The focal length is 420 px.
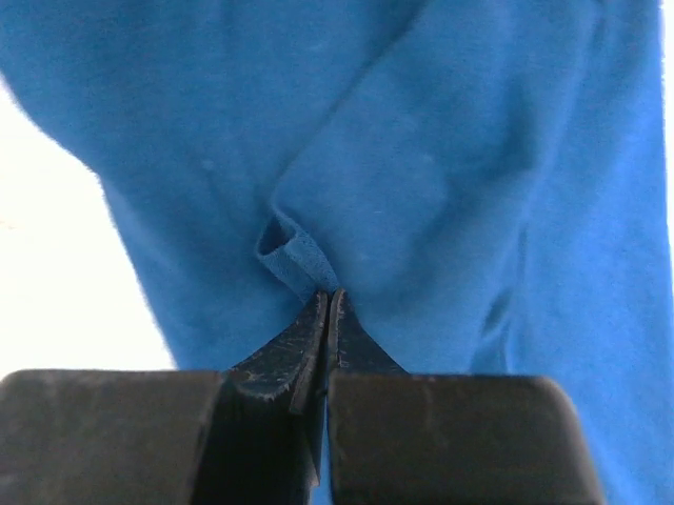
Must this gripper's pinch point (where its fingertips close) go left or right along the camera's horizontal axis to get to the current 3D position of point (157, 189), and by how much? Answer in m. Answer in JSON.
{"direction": "left", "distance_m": 0.053}

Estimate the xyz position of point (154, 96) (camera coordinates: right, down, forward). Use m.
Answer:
(-0.057, -0.046, 0.122)

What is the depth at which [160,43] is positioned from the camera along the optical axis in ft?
0.393

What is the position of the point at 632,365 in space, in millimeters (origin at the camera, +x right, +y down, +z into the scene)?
(141, 57, 201)

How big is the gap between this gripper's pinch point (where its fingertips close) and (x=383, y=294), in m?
0.020

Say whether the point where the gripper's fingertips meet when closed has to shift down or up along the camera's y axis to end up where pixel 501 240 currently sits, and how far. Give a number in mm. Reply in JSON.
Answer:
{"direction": "up", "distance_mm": 22}

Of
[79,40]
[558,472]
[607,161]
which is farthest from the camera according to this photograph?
[607,161]

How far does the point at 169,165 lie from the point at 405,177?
3.09 inches

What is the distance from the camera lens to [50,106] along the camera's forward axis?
0.115 metres

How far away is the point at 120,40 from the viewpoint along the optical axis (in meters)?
0.116

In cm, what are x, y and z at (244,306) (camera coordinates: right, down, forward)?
(-3.4, 1.9, 14.2)

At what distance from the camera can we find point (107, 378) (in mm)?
34

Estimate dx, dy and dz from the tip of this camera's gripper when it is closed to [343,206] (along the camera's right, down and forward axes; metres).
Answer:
(0.005, -0.034, -0.006)

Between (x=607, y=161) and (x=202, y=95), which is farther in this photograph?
(x=607, y=161)

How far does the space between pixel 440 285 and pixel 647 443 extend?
0.538 feet

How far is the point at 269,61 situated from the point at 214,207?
0.050m

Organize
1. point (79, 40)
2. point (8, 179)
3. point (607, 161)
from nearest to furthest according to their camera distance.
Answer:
point (79, 40), point (8, 179), point (607, 161)

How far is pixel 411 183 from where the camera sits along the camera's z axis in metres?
0.148

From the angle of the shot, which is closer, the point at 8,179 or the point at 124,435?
the point at 124,435

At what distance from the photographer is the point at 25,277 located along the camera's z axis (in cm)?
14.3

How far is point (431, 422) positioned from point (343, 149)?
12.0 centimetres

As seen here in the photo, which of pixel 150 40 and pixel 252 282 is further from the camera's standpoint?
pixel 252 282

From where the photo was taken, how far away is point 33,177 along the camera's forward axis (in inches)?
5.33

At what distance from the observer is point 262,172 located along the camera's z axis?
13.8 cm

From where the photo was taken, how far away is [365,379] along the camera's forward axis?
0.110 feet

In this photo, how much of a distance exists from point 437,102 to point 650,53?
0.091m

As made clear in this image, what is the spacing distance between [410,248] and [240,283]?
6.1cm
